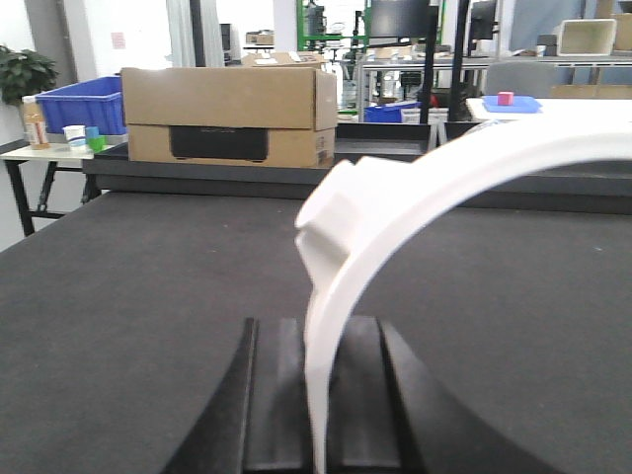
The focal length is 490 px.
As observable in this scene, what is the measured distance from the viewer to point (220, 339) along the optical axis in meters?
0.641

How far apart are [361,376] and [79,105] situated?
188.5cm

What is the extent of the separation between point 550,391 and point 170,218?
2.530 ft

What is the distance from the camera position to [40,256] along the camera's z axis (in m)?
0.896

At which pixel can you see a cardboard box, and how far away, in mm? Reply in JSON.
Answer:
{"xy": [228, 113], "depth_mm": 1082}

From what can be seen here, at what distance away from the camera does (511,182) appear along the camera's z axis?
0.965 m

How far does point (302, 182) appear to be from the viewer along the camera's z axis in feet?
3.526

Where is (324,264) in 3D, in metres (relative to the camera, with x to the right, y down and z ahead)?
(0.002, 0.009, 0.098)

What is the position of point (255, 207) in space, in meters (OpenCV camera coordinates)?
(-0.131, -0.030, 1.067)

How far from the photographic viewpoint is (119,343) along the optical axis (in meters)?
0.642

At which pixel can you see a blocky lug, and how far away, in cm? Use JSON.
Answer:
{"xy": [331, 211], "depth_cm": 9.3}

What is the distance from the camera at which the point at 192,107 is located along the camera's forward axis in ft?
3.598

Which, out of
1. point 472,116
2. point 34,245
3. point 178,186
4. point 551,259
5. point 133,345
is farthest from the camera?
point 472,116

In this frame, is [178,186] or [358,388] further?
[178,186]

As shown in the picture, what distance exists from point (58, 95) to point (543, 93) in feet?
7.562

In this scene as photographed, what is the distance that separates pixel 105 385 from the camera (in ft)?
1.870

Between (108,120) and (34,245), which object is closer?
(34,245)

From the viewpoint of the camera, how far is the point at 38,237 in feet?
3.173

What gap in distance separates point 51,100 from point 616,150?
6.563 ft

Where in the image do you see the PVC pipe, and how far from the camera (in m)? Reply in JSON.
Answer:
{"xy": [444, 189], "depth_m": 0.084}

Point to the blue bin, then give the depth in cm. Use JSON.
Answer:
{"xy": [80, 104], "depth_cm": 172.3}
